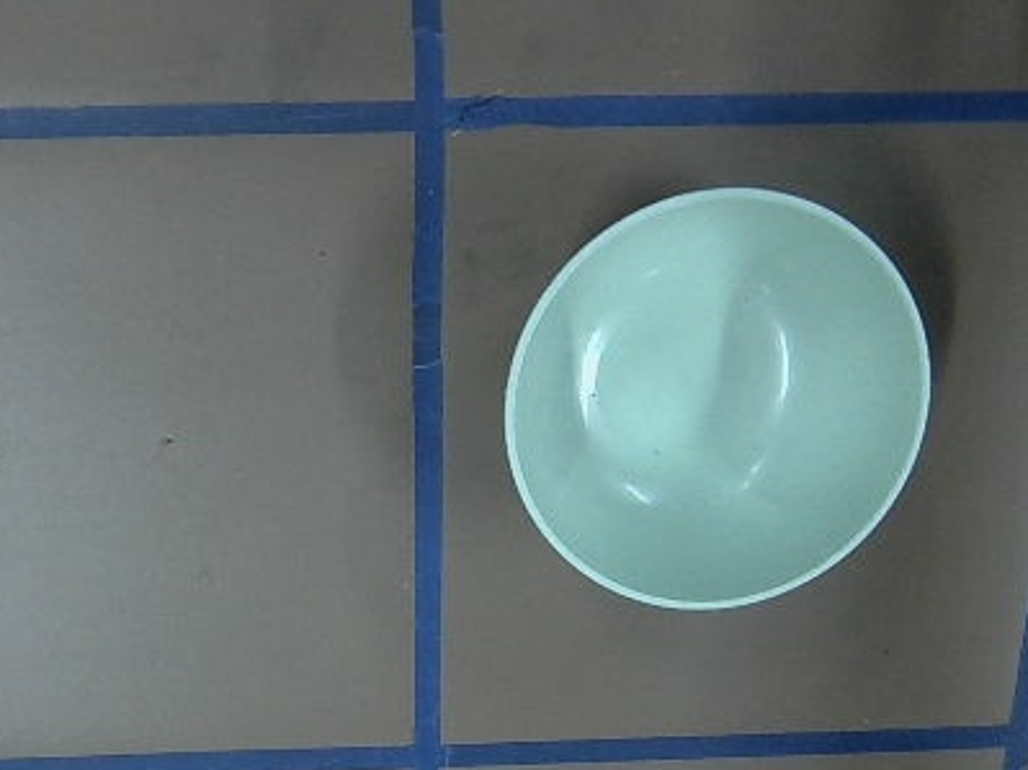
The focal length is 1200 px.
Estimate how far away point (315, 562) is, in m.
0.447
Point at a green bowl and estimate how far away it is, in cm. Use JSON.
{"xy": [720, 387], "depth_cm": 42.8}
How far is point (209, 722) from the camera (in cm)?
46.5
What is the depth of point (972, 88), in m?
0.406
